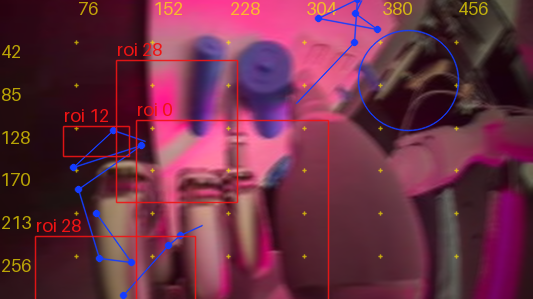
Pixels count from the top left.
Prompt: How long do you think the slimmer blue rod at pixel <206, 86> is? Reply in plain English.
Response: Tip to tip, the slimmer blue rod at pixel <206, 86> measures about 5.0 cm.

